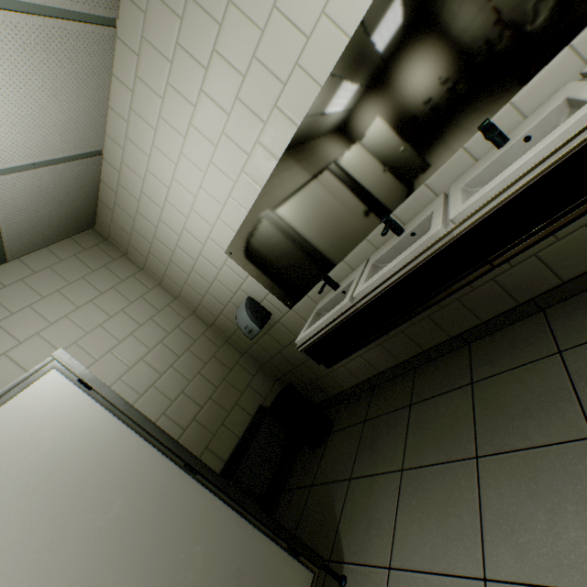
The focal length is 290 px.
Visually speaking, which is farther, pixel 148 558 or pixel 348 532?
pixel 348 532

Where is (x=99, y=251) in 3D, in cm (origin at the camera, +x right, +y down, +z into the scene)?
(-209, -45, 316)

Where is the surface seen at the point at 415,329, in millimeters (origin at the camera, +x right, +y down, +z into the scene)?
(964, 285, 2311)

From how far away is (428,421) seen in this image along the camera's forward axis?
6.40 feet

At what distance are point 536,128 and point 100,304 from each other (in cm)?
345

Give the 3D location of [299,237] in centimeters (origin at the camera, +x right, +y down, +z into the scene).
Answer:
(5, -44, 228)

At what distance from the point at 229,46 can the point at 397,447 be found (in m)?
2.78

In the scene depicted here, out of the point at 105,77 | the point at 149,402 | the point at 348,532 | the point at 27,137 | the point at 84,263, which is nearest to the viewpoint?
the point at 348,532

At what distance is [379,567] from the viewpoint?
152 cm

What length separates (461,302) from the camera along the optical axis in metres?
2.04

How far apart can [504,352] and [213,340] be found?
268 cm

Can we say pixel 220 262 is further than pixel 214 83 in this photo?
Yes

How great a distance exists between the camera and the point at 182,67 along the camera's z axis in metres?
1.94

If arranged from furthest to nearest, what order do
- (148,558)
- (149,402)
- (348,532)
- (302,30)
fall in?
(149,402), (348,532), (302,30), (148,558)

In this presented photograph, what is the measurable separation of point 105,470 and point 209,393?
5.40 feet

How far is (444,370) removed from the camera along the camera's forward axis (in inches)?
86.0

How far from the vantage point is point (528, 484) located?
125cm

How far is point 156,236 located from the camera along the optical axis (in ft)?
9.68

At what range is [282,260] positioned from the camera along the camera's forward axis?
8.13ft

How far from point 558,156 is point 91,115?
2.92 metres

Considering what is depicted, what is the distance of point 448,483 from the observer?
153cm

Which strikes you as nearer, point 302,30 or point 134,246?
point 302,30

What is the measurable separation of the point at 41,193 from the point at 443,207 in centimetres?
299
